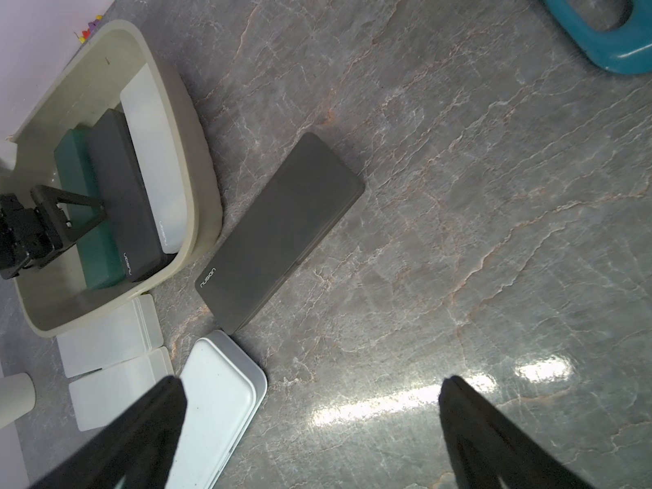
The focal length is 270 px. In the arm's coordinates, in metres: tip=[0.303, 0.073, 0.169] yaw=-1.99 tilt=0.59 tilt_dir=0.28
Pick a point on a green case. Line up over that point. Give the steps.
Green case: pixel (101, 265)
Spot straight below the gripper: (381, 297)
Error right in the picture: about -0.337 m
Error up in the picture: about 0.012 m
Picture right, in the arm's axes = (cos(yaw), sin(yaw)) = (cos(-1.99), sin(-1.99)) = (-0.407, -0.913)
Picture up, in the arm's axes = (-sin(yaw), cos(yaw)) = (0.913, -0.407)
Move = error right * picture right + error up * picture up = -0.337 * (-0.407, -0.913) + 0.012 * (0.913, -0.407) = (0.148, 0.303) m
Target = tip + move = (0.303, 0.073) + (0.148, 0.303) = (0.451, 0.376) m
Distance to move = sqrt(0.148^2 + 0.303^2) = 0.337 m
Lined up before the move (within 0.02 m)? 0.337 >= 0.02, so no
